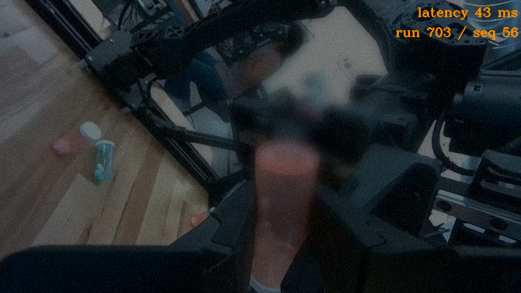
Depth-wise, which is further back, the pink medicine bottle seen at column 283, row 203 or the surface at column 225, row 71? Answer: the surface at column 225, row 71
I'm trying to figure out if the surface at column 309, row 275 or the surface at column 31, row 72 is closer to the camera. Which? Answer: the surface at column 309, row 275
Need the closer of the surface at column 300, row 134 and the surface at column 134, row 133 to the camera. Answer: the surface at column 300, row 134
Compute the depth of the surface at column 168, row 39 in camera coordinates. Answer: approx. 479 mm
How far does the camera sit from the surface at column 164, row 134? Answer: approx. 590 mm
